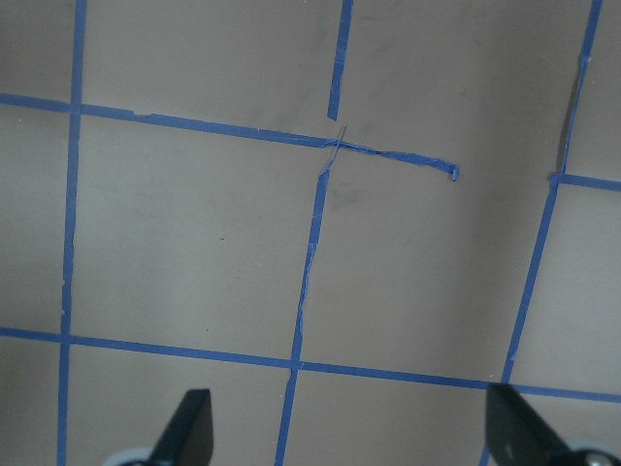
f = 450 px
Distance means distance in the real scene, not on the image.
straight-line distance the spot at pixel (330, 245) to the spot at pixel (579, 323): 29.3 cm
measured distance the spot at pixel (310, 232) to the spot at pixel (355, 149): 9.5 cm
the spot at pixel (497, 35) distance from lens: 43.1 cm
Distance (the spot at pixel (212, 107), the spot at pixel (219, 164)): 5.5 cm
